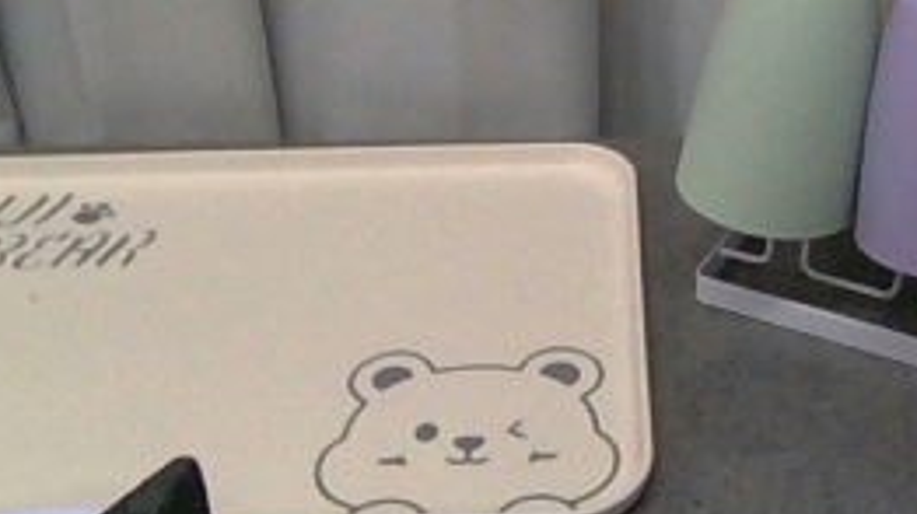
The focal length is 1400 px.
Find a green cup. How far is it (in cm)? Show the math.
Pixel: (775, 120)
Edge pixels: (701, 76), (864, 100)
Size in pixels = √((864 - 701)² + (100 - 76)²) = 165 px
Physical size ≈ 7.0 cm
Distance = focal length · physical size / size in pixels = 1400 · 7.0 / 165 = 59.4 cm
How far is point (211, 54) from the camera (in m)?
0.73
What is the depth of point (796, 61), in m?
0.56
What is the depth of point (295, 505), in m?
0.52
